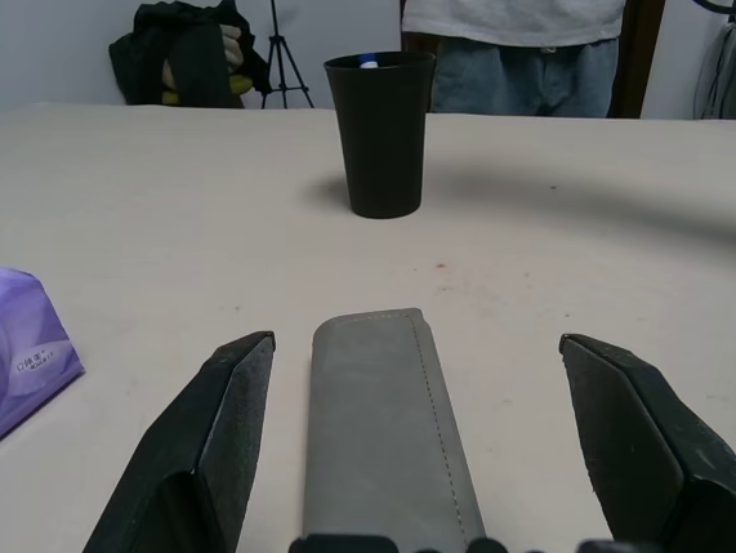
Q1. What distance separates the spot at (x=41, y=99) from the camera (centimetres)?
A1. 141.6 centimetres

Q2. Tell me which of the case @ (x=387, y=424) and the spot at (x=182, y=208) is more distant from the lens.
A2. the spot at (x=182, y=208)

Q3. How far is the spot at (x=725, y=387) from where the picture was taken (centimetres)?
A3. 22.4 centimetres

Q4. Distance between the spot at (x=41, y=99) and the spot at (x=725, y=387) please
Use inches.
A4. 66.8 inches

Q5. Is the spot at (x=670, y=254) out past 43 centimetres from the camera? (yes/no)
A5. no

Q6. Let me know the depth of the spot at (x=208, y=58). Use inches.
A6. 60.6 inches

